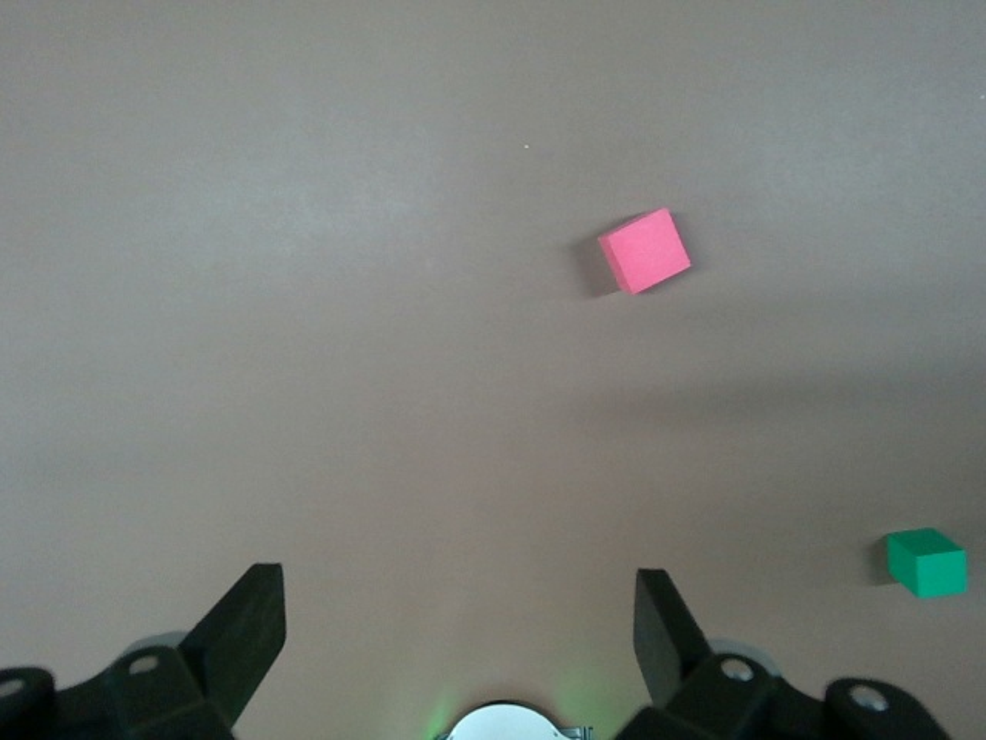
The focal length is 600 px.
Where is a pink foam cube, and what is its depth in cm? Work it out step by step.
Position in the image: (644, 250)
Edges: (612, 268), (678, 234)
Apparent span = sqrt((678 - 612)^2 + (268 - 234)^2) = 74 px
Real span ≈ 6.5 cm
Depth = focal length * real span / apparent span = 600 * 6.5 / 74 = 52.7 cm
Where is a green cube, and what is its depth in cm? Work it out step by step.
Position in the image: (926, 561)
Edges: (927, 529), (927, 597)
Apparent span = 597 - 529 = 68 px
Real span ≈ 7.2 cm
Depth = focal length * real span / apparent span = 600 * 7.2 / 68 = 63.5 cm
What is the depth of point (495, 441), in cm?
65.2
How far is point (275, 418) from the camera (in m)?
0.654
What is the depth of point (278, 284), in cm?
62.1
